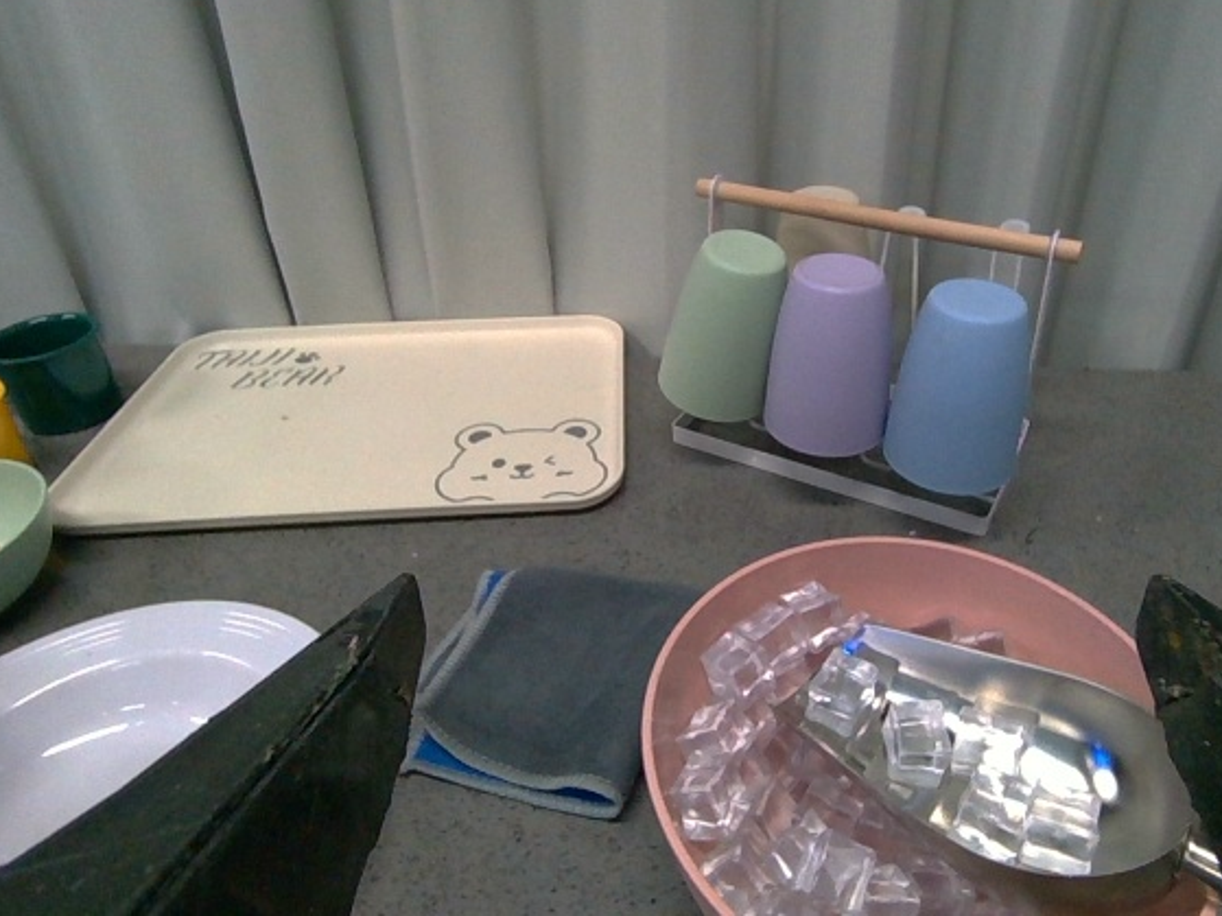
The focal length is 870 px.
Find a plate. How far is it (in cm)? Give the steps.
Position in the image: (484, 414)
Endpoints: (96, 436), (622, 408)
Span in pixels = sqrt((622 - 96)**2 + (436 - 408)**2) = 527 px
Physical span ~ 38.6 cm
Distance from the camera = focal length * physical span / span in pixels = 870 * 38.6 / 527 = 63.7 cm
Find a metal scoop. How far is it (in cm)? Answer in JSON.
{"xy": [1067, 742], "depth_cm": 30.6}
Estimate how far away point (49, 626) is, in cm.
49.2
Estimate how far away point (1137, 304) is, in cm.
73.5
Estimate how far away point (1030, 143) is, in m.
0.655
